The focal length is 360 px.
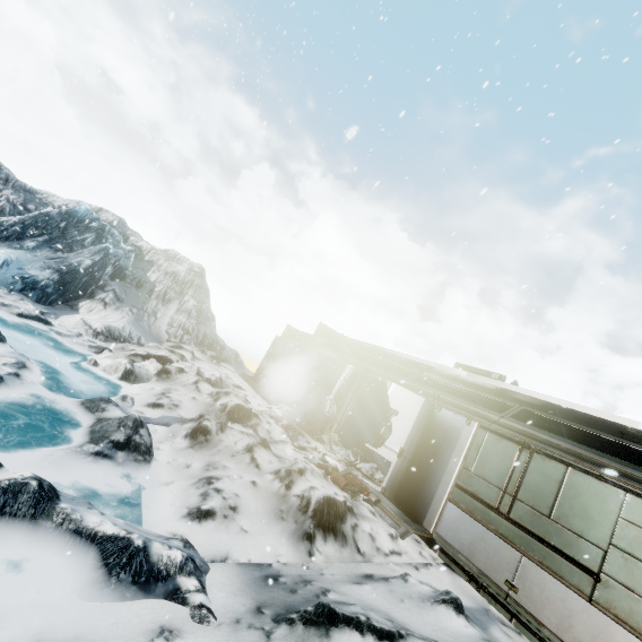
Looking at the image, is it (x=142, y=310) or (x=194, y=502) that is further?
(x=142, y=310)

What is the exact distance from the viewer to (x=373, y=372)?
43.1 feet

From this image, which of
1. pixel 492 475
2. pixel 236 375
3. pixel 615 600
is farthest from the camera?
pixel 236 375

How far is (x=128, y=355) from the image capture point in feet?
46.1

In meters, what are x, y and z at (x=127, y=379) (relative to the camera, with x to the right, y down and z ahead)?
(-6.10, 1.83, 11.83)

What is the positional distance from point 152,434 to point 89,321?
9.35 m

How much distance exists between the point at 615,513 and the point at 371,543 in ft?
13.6

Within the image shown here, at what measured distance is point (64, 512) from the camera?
4.81 metres

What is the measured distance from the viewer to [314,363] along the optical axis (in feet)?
52.3

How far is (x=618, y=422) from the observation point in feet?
28.9

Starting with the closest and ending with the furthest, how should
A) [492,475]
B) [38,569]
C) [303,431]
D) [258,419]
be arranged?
[38,569] < [492,475] < [258,419] < [303,431]

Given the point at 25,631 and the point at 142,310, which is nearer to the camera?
the point at 25,631

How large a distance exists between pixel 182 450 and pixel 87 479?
2.27 meters

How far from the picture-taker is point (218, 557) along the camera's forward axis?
5480 millimetres

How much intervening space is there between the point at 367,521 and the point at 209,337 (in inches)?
666

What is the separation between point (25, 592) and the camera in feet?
13.0

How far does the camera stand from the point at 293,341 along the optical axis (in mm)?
19624

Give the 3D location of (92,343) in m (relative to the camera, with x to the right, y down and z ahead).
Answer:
(-8.54, 0.81, 14.01)

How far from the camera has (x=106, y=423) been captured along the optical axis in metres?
7.57

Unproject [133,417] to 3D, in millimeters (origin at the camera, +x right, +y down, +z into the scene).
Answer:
(-3837, 1983, 7740)

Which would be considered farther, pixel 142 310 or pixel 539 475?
pixel 142 310

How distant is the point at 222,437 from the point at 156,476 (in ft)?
5.98

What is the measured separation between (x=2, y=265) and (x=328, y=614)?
18.2 metres
